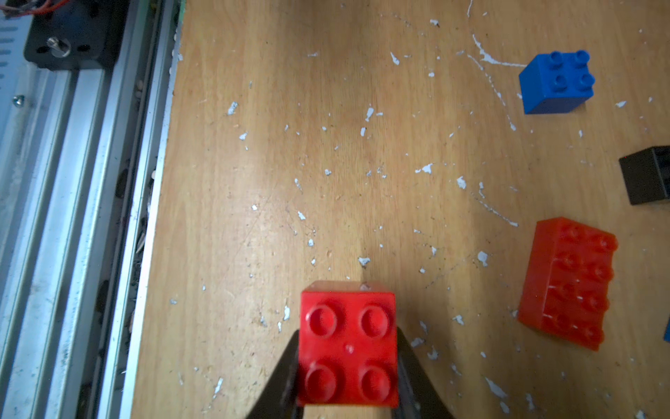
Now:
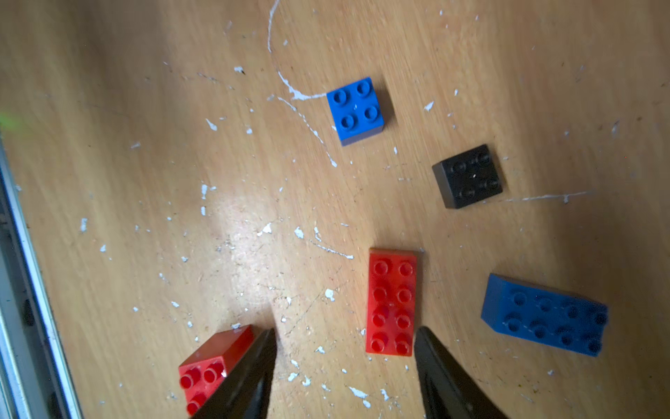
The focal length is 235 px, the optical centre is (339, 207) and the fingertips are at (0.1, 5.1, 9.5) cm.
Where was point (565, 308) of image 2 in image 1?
out of view
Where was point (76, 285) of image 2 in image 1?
[198, 164]
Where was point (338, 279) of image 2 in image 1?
[496, 244]
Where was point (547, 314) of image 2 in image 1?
out of view
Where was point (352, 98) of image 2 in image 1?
[565, 64]
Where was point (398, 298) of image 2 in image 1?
[588, 276]
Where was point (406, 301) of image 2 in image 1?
[598, 281]
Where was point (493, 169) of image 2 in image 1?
out of view
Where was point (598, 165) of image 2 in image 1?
out of view
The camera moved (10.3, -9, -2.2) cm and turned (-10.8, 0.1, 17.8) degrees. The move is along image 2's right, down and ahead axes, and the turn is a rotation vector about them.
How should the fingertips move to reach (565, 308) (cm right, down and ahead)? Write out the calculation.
In image 1: out of view, so can't triangulate
Estimated depth ≈ 14.6 cm
Right of the camera ≈ 14.1 cm
Down from the camera ≈ 5.9 cm
Offset = (right, down, depth) − fingertips = (14.1, 5.9, 14.6) − (0.1, 5.1, 9.5) = (14.0, 0.8, 5.1) cm
Would closing now pinch that exact spot? no
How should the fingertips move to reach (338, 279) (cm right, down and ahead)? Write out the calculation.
In image 1: (496, 244)
Lens distortion: small
With the camera's turn undone = (496, 244) rotated by (10.8, -0.1, -17.8) degrees = (494, 150)
Parallax in x = 494 − 338 = 156 px
Pixels from centre = 494 − 339 = 155 px
Depth = (focal length × move right − pixels from centre × move ahead) ÷ parallax = (235 × 10.3 − 155 × (-2.2)) ÷ 156 = (2420.5 − (-341)) ÷ 156 = 2761.5 ÷ 156 = 17.7 cm
Right of the camera ≈ -0.1 cm
Down from the camera ≈ 5.0 cm
Offset = (right, down, depth) − fingertips = (-0.1, 5.0, 17.7) − (0.1, 5.1, 9.5) = (-0.2, -0.1, 8.2) cm
Would closing now pinch that exact spot? no
